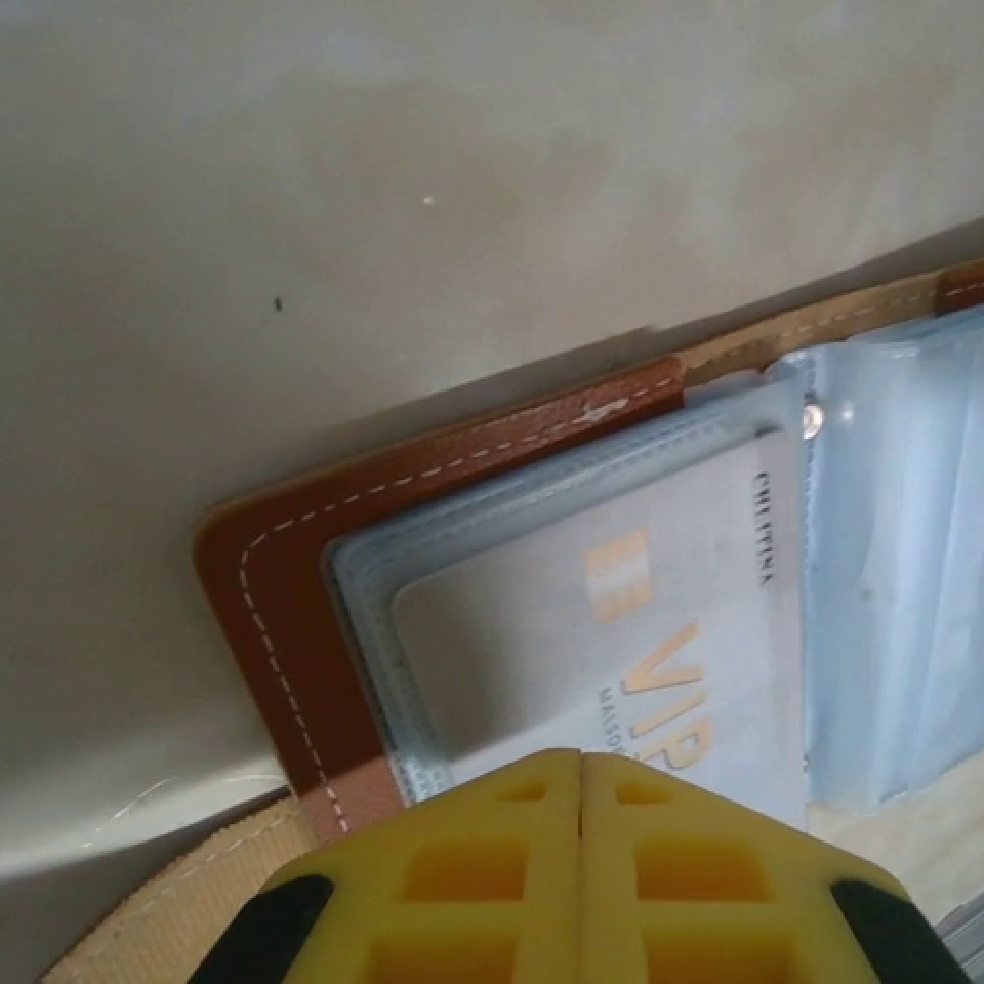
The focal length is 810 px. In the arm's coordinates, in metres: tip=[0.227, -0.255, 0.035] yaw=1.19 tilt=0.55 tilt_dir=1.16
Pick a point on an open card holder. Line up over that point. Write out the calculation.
Open card holder: at (271, 595)
Spot straight below the gripper: (536, 735)
Error right in the image ~ -0.027 m
Error up in the image ~ 0.027 m
Image right, in the arm's axes = (cos(yaw), sin(yaw)) = (cos(1.19), sin(1.19)) = (0.372, 0.928)
Image up, in the arm's axes = (-sin(yaw), cos(yaw)) = (-0.928, 0.372)
Move = error right * image right + error up * image up = -0.027 * (0.372, 0.928) + 0.027 * (-0.928, 0.372) = (-0.035, -0.015) m
Goal = tip + move = (0.227, -0.255) + (-0.035, -0.015) = (0.192, -0.270) m
Length of the move = sqrt((-0.035)**2 + (-0.015)**2) = 0.038 m
Lined up before the move (within 0.02 m)? 0.038 >= 0.02, so no
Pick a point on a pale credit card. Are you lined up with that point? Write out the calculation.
Pale credit card: at (632, 657)
Spot straight below the gripper: (536, 735)
Error right in the image ~ 0.014 m
Error up in the image ~ 0.008 m
Image right, in the arm's axes = (cos(yaw), sin(yaw)) = (cos(1.19), sin(1.19)) = (0.372, 0.928)
Image up, in the arm's axes = (-sin(yaw), cos(yaw)) = (-0.928, 0.372)
Move = error right * image right + error up * image up = 0.014 * (0.372, 0.928) + 0.008 * (-0.928, 0.372) = (-0.002, 0.016) m
Goal = tip + move = (0.227, -0.255) + (-0.002, 0.016) = (0.225, -0.239) m
Length of the move = sqrt((-0.002)**2 + 0.016**2) = 0.016 m
Lined up (within 0.02 m)? 0.016 < 0.02, so yes
